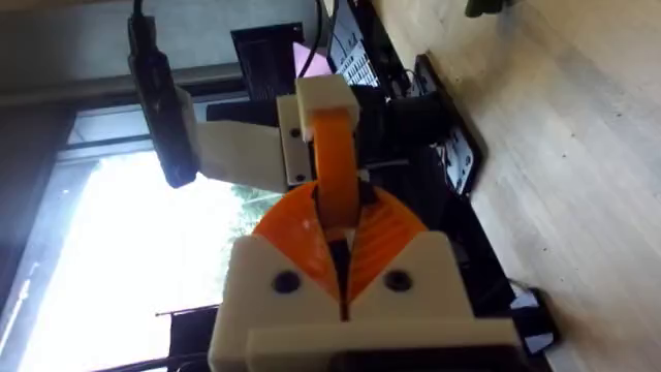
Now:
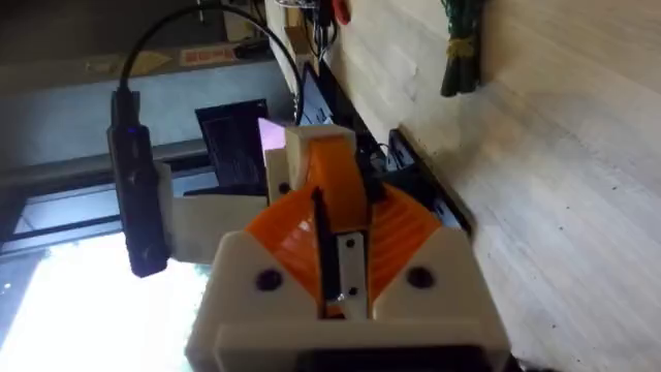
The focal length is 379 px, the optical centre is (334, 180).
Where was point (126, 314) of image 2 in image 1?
[168, 225]
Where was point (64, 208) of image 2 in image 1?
[110, 124]
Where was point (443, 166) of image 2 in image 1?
[463, 94]
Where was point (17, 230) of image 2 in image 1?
[69, 141]
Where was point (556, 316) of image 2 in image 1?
[548, 240]
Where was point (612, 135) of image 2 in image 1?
[626, 59]
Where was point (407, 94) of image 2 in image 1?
[437, 16]
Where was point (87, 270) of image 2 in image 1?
[132, 183]
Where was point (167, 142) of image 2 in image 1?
[204, 63]
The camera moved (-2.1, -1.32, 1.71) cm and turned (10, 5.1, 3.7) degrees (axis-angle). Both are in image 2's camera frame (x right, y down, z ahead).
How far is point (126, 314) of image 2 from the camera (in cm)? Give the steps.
In image 1: (168, 225)
Lens distortion: small
Without the rotation = (168, 225) rotated by (-10, -5.1, -3.7) degrees = (124, 311)
Shift in y = 311 - 314 = -3 px, too small to triangulate
Estimated depth: about 208.9 cm
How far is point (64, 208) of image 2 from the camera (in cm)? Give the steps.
In image 1: (110, 124)
Lens distortion: small
Without the rotation = (110, 124) rotated by (-10, -5.1, -3.7) degrees = (63, 206)
Shift in y = 206 - 208 = -2 px, too small to triangulate
Estimated depth: about 228.1 cm
